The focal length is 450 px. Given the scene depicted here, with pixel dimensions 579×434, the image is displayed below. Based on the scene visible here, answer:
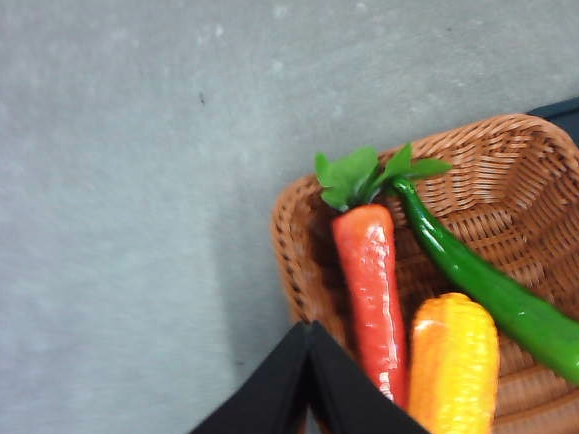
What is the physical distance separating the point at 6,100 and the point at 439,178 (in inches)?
17.92

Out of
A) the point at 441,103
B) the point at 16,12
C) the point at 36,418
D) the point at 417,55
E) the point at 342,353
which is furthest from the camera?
the point at 16,12

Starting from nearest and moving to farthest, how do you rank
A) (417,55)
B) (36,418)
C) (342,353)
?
(342,353) < (36,418) < (417,55)

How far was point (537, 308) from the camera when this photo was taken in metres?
0.26

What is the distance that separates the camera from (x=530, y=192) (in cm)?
30.1

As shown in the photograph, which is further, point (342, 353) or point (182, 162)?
point (182, 162)

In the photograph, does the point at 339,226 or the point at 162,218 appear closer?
the point at 339,226

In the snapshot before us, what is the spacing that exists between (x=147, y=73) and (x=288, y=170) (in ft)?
0.65

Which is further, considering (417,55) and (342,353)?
(417,55)

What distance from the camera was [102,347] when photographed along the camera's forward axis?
35.2 centimetres

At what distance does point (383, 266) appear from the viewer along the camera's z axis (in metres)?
0.27

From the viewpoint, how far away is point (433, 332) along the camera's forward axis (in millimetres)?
251

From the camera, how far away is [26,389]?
35.0cm

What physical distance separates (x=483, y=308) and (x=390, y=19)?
12.03 inches

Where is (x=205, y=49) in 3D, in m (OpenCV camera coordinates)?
(-0.085, -0.171, 0.473)

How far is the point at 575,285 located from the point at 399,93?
0.21m

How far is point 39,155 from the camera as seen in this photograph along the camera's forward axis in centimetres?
45.4

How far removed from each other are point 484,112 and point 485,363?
0.22m

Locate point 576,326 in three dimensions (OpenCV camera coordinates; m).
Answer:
(0.160, 0.061, 0.246)

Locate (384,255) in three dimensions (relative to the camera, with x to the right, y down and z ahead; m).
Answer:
(0.057, 0.023, 0.269)

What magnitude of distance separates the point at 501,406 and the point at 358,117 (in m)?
0.25

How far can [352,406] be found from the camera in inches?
3.16

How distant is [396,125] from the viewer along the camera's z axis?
0.38 metres
